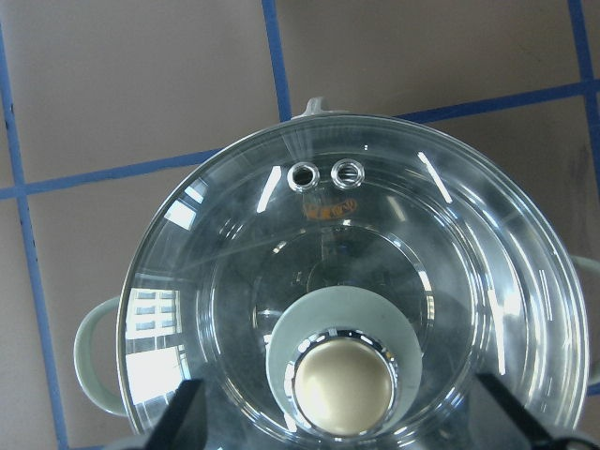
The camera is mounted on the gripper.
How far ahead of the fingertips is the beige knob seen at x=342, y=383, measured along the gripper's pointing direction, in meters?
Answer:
0.005
